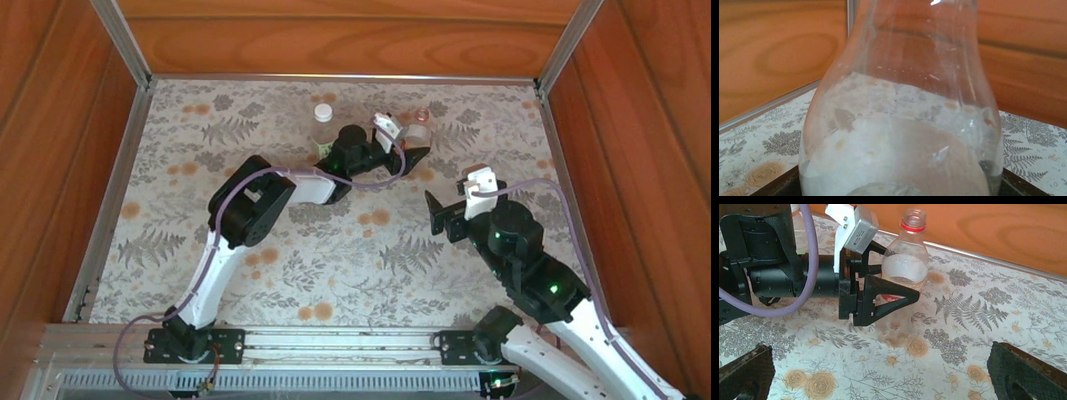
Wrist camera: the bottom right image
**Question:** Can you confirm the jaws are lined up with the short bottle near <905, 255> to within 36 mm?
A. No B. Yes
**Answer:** A

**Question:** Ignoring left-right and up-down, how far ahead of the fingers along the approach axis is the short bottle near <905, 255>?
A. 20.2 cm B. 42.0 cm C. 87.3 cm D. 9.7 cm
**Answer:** A

